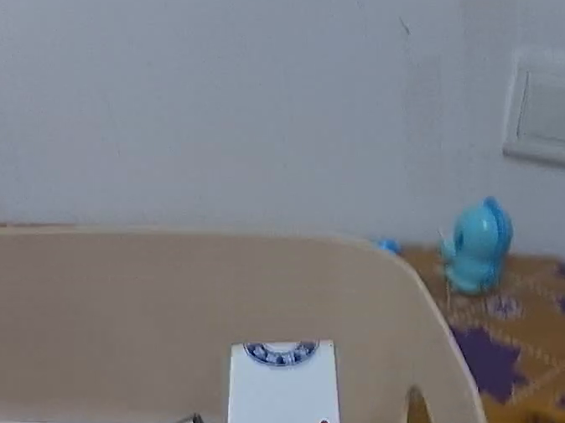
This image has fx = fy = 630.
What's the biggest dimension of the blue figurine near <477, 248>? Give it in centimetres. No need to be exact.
Lengthwise, the blue figurine near <477, 248> comes in at around 8 centimetres.
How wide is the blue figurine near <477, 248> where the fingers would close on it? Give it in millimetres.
The blue figurine near <477, 248> is approximately 44 millimetres in width.
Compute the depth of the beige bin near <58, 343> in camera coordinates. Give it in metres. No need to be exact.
From where the picture was taken, the beige bin near <58, 343> is about 0.30 metres away.
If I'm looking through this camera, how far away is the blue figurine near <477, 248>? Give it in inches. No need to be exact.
In camera coordinates, the blue figurine near <477, 248> has a depth of 18 inches.
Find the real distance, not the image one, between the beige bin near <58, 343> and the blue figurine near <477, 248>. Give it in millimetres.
A straight line from the beige bin near <58, 343> to the blue figurine near <477, 248> would be 305 millimetres long.
